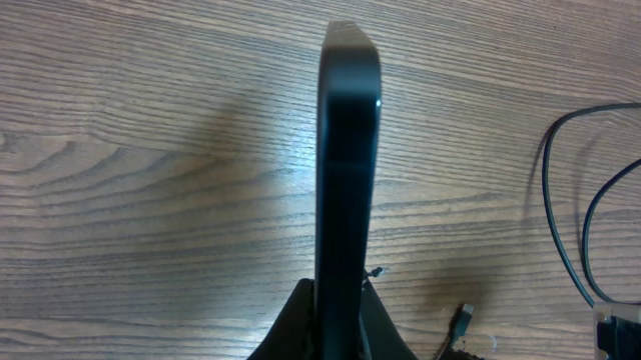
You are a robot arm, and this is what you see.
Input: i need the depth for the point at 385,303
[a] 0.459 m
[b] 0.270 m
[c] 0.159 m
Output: b
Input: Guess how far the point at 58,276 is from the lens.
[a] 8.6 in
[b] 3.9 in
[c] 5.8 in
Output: a
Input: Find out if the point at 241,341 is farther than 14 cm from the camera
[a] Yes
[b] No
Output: a
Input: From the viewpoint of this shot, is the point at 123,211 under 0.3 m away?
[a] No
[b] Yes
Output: b
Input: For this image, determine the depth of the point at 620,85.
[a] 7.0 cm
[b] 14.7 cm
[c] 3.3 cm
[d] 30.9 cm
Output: d
